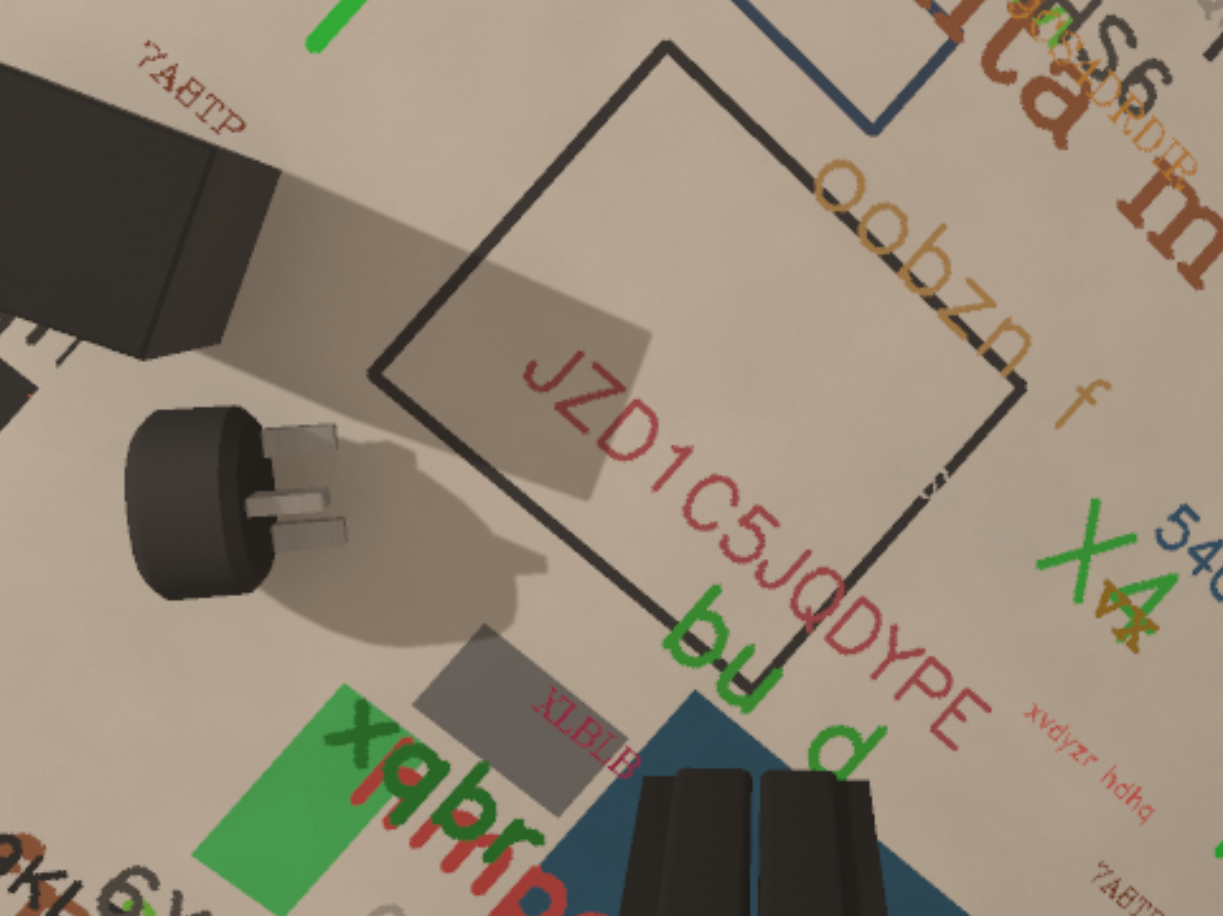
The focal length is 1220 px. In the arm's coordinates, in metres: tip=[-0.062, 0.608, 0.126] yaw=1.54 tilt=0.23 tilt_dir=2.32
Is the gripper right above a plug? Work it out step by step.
Plug: pixel (219, 499)
Where the gripper would land: (665, 577)
Error right in the picture ~ -0.095 m
Error up in the picture ~ 0.027 m
Picture right, in the arm's axes = (cos(yaw), sin(yaw)) = (cos(1.54), sin(1.54)) = (0.031, 1.000)
Picture up, in the arm's axes = (-sin(yaw), cos(yaw)) = (-1.000, 0.031)
Move = error right * picture right + error up * picture up = -0.095 * (0.031, 1.000) + 0.027 * (-1.000, 0.031) = (-0.030, -0.094) m
New position = tip + move = (-0.062, 0.608) + (-0.030, -0.094) = (-0.092, 0.514) m
Length of the move = sqrt((-0.030)**2 + (-0.094)**2) = 0.099 m
Lined up (within 0.02 m)? 0.099 >= 0.02, so no
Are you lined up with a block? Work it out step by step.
Block: pixel (90, 212)
Where the gripper would land: (665, 577)
Error right in the picture ~ -0.112 m
Error up in the picture ~ 0.085 m
Picture right, in the arm's axes = (cos(yaw), sin(yaw)) = (cos(1.54), sin(1.54)) = (0.031, 1.000)
Picture up, in the arm's axes = (-sin(yaw), cos(yaw)) = (-1.000, 0.031)
Move = error right * picture right + error up * picture up = -0.112 * (0.031, 1.000) + 0.085 * (-1.000, 0.031) = (-0.088, -0.109) m
New position = tip + move = (-0.062, 0.608) + (-0.088, -0.109) = (-0.150, 0.499) m
Length of the move = sqrt((-0.088)**2 + (-0.109)**2) = 0.140 m
Lined up (within 0.02 m)? 0.140 >= 0.02, so no
